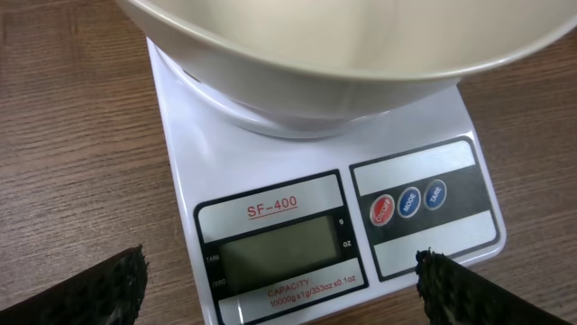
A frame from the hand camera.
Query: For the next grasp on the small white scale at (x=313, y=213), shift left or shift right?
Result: The answer is right.
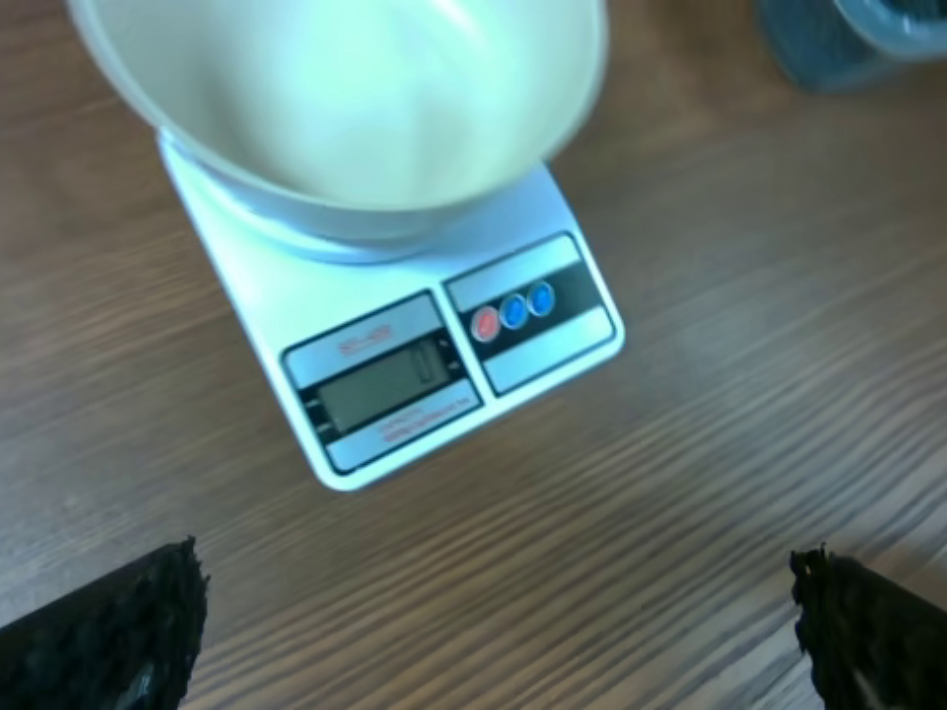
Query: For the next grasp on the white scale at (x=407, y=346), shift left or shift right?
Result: The answer is left.
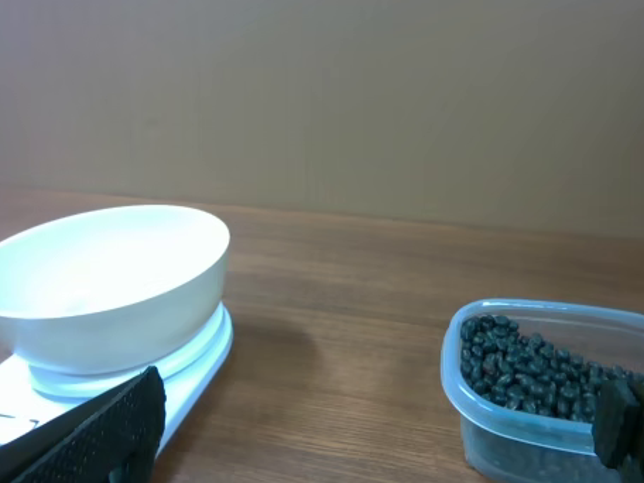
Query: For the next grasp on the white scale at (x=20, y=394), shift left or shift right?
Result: The answer is left.
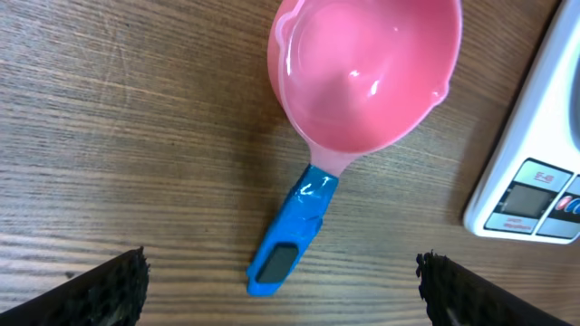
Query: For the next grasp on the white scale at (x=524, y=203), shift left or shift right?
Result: The answer is right.
